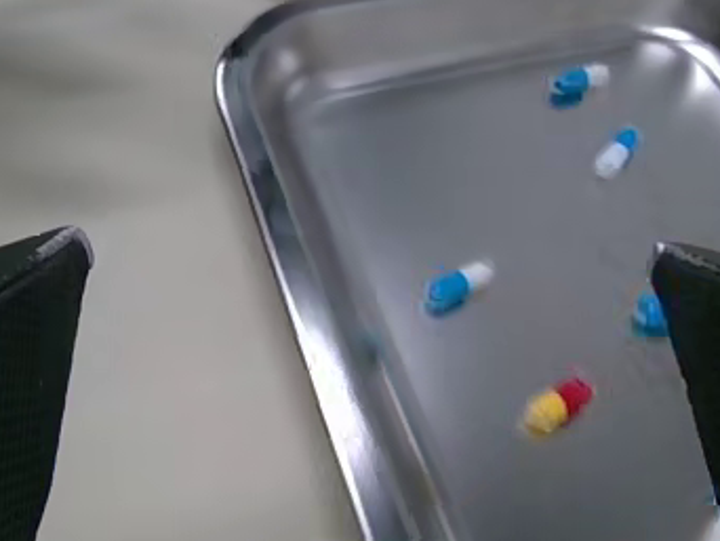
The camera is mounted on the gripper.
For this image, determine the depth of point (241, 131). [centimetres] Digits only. 23.7
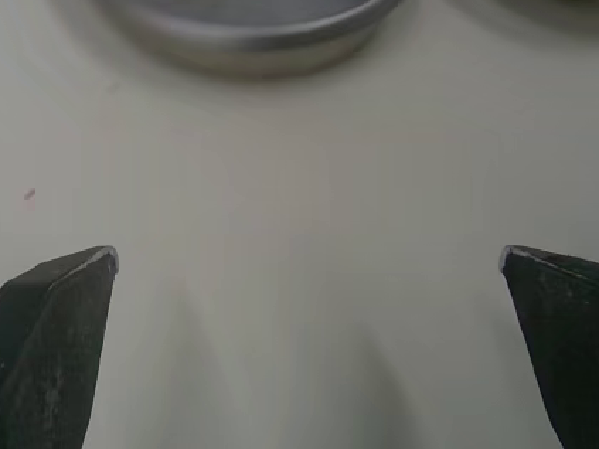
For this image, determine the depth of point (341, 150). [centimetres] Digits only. 16.5
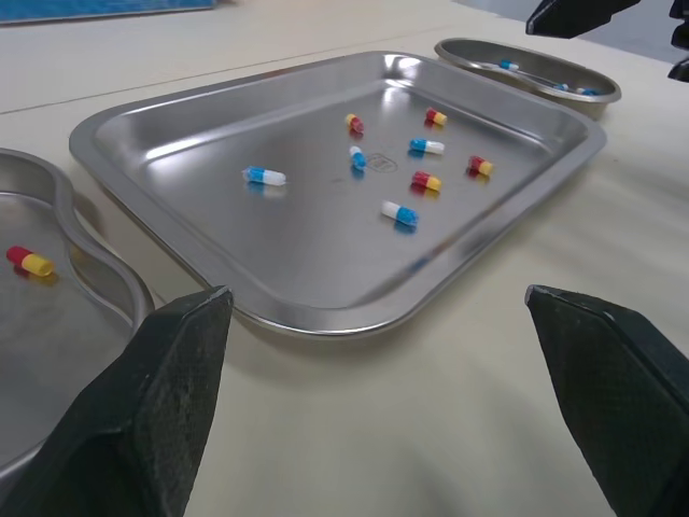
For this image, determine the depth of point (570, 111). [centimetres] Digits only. 31.3
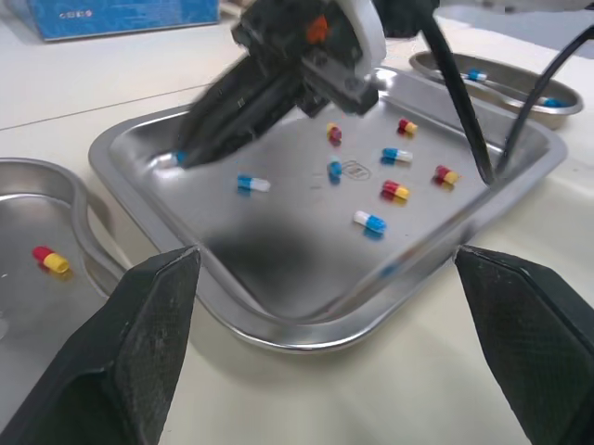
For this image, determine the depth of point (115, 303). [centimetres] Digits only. 6.8
